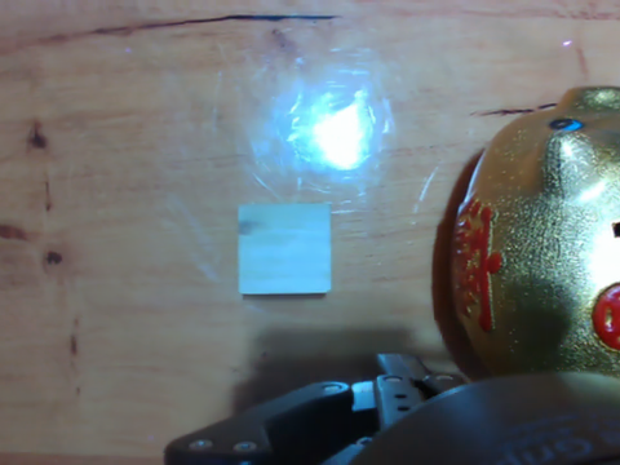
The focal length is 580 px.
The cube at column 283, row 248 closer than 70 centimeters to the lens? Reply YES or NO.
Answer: YES.
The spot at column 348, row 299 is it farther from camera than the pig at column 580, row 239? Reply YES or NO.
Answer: YES.
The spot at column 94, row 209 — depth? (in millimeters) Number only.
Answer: 358
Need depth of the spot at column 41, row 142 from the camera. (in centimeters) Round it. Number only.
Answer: 36
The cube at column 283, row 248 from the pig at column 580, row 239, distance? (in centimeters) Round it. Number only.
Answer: 14
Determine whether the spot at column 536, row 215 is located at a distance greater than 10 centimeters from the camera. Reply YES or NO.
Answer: YES.
